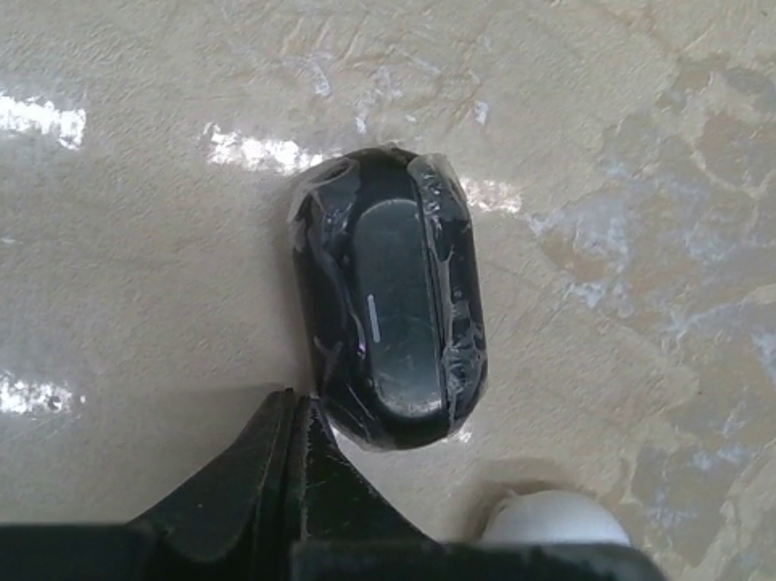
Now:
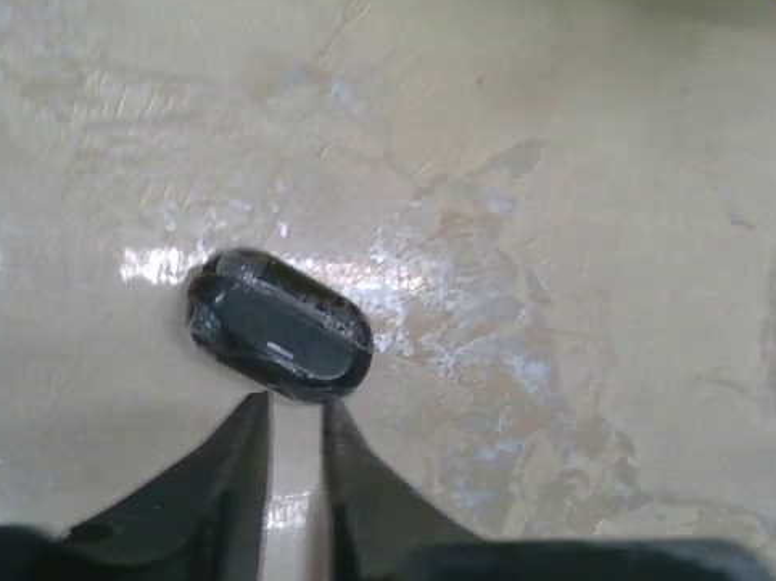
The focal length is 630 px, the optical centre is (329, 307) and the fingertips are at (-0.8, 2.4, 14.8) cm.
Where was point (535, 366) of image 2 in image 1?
out of view
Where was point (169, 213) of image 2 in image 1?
[322, 67]
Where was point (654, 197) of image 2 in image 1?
out of view
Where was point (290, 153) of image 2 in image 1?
out of view
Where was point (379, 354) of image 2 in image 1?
[585, 311]
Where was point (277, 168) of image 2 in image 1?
[487, 14]
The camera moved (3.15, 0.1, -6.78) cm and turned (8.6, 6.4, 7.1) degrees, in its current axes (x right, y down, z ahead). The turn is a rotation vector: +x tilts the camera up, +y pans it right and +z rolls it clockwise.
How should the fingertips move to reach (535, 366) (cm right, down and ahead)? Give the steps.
Same point in image 1: out of view, so can't triangulate
Depth by eye ≈ 26.3 cm
Right of the camera = (x - centre x) * depth / focal length = (535 - 329) * 26.3 / 630 = 8.6 cm
Down from the camera = (y - centre y) * depth / focal length = (366 - 307) * 26.3 / 630 = 2.5 cm
Offset = (right, down, depth) - fingertips = (8.6, 2.5, 26.3) - (-0.8, 2.4, 14.8) = (9.4, 0.1, 11.5) cm
Would closing now pinch that exact spot? no
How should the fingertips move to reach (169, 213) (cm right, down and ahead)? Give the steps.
Same point in image 1: (322, 67)
Lens distortion: small
With the camera's turn undone = (322, 67) rotated by (-8.6, -6.4, -7.1) degrees = (230, 175)
Parallax in x = 230 - 169 = 61 px
Pixels from centre = 230 - 329 = -99 px
Depth = (focal length * move right - pixels from centre * move ahead) / parallax = (630 * 3.15 - (-99) * (-6.78)) / 61 = (1984.5 - 671.22) / 61 = 1313.28 / 61 = 21.5 cm
Right of the camera = (x - centre x) * depth / focal length = (169 - 329) * 21.5 / 630 = -5.5 cm
Down from the camera = (y - centre y) * depth / focal length = (213 - 307) * 21.5 / 630 = -3.2 cm
Offset = (right, down, depth) - fingertips = (-5.5, -3.2, 21.5) - (-0.8, 2.4, 14.8) = (-4.7, -5.6, 6.7) cm
Would closing now pinch that exact spot? no
